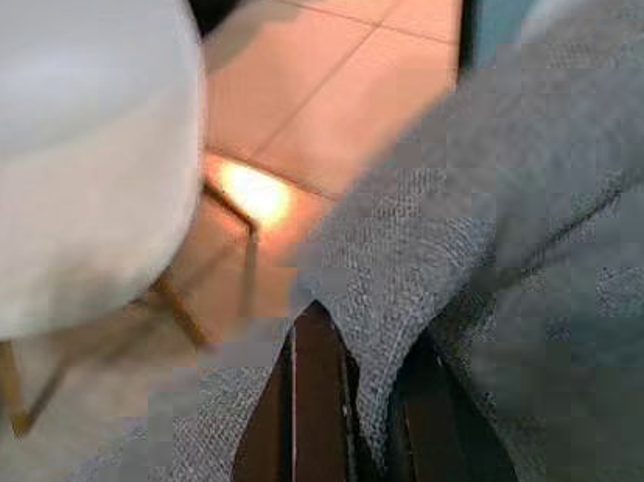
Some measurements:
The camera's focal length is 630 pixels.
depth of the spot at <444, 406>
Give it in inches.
Around 3.0 in

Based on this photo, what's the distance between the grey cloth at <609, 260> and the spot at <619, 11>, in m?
Around 0.041 m

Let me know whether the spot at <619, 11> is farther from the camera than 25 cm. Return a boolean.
False

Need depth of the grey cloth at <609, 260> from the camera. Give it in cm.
Around 10.2 cm

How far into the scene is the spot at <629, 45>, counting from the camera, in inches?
Around 3.9 in

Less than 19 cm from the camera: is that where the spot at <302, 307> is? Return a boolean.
True

